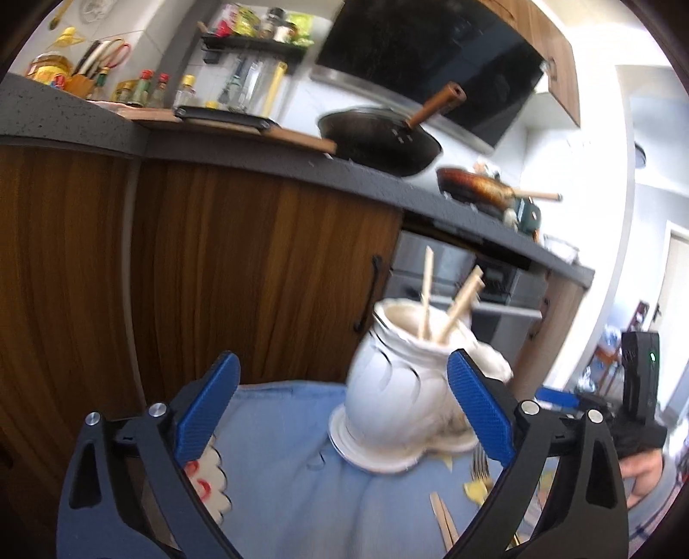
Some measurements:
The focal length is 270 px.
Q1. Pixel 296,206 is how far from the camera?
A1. Roughly 15.8 in

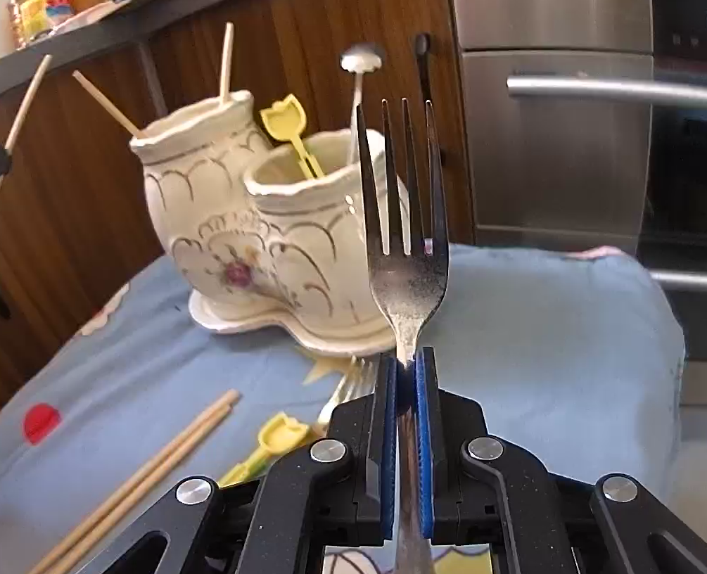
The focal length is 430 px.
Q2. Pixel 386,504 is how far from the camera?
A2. Roughly 2.8 in

